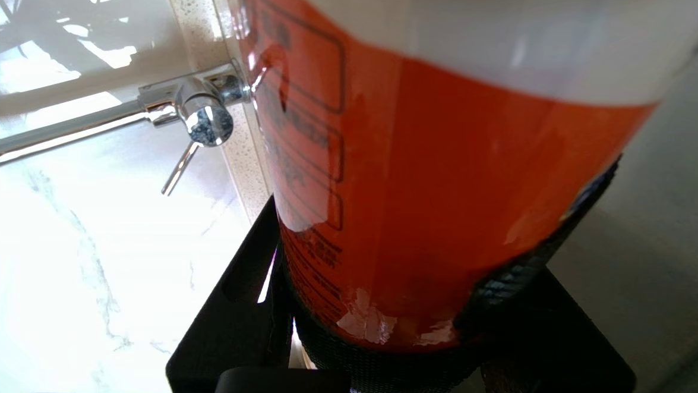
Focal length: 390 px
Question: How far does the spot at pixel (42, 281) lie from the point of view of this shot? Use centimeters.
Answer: 49.5

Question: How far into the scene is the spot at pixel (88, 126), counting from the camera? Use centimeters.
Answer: 39.6

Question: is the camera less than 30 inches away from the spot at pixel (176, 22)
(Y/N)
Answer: Y

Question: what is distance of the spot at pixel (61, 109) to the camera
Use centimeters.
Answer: 40.5

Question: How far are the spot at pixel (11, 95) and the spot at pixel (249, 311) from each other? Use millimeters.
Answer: 452

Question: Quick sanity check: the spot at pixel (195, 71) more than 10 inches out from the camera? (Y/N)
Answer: Y

